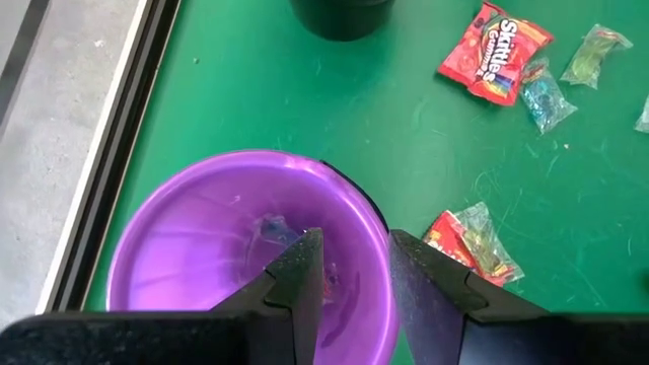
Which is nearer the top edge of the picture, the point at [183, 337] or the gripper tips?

The gripper tips are closer to the top edge than the point at [183, 337].

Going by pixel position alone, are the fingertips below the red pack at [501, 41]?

Yes.

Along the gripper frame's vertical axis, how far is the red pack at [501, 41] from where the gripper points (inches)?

About 3.1 inches up.

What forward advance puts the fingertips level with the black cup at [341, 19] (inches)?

9.0 inches.

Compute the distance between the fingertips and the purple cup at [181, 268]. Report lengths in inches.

Roughly 7.1 inches.

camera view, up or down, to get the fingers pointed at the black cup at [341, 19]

The answer is up.

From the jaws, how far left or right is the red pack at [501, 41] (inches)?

Something like 6.2 inches to the right.

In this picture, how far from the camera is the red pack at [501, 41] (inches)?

Looks like 12.3 inches.

